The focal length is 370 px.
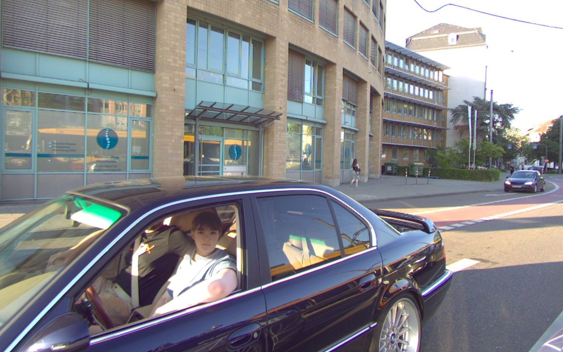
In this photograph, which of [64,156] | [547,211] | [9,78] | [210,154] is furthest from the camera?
[210,154]

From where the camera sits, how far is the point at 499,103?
175ft

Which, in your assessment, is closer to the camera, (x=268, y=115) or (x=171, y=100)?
(x=171, y=100)

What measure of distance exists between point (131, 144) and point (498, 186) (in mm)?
27089

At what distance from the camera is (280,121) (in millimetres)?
16753

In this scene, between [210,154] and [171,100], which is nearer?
[171,100]

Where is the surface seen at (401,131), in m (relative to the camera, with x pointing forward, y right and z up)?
(51.78, 16.74, 5.97)

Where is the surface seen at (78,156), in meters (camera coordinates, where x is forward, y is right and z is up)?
(11.55, -6.60, 0.60)

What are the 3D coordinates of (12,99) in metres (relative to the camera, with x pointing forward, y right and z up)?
(12.64, -9.72, 2.68)

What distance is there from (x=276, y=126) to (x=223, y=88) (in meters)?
2.96

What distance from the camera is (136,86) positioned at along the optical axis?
1264cm

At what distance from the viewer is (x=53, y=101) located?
1323 cm

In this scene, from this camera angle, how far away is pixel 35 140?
10.7 m

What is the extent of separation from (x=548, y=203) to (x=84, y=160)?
18.3 metres

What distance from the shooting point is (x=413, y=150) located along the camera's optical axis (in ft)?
177

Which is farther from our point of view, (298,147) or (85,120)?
(298,147)

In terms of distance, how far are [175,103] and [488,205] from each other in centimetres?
1259

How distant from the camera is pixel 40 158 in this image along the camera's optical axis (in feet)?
35.9

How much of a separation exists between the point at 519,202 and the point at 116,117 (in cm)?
1651

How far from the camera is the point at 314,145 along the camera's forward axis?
2052cm

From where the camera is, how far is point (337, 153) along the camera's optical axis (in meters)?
21.1

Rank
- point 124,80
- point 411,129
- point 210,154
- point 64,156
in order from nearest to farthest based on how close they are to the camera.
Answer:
point 64,156, point 124,80, point 210,154, point 411,129

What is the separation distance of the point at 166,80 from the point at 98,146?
126 inches
